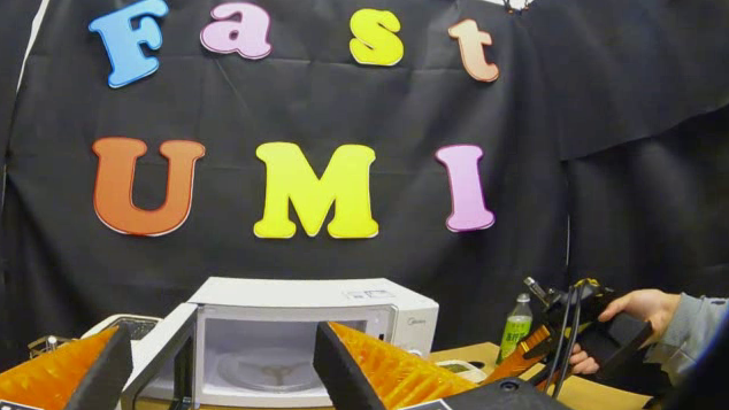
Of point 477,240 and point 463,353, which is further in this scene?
point 477,240

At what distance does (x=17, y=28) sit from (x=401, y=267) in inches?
52.90

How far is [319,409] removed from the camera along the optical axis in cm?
54.3

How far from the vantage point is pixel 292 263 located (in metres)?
0.91

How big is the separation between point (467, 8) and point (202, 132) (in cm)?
114.2

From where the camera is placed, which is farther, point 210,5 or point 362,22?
point 362,22

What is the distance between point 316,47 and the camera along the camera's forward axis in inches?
39.75

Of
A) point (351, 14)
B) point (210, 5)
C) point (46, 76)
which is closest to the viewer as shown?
point (46, 76)

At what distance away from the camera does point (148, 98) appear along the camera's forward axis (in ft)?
2.69

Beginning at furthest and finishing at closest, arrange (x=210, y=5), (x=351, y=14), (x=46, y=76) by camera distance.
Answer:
(x=351, y=14)
(x=210, y=5)
(x=46, y=76)

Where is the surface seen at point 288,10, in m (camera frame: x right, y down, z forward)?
(-0.198, -0.696, 1.001)

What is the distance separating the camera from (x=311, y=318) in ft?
1.69

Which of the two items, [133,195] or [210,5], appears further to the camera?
[210,5]

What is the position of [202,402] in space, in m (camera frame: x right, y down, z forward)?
(-0.220, 0.369, 0.470)

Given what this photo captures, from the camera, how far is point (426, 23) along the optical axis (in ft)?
3.82

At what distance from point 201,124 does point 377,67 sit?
570 mm

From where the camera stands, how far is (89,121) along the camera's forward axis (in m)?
0.74

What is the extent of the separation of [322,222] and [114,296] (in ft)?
1.90

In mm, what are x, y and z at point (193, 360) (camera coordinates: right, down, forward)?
(-227, 268, 455)

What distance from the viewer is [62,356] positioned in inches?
3.30

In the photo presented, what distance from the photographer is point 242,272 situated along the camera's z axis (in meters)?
0.86

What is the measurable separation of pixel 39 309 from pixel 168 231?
1.475 feet

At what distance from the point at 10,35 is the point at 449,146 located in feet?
4.39
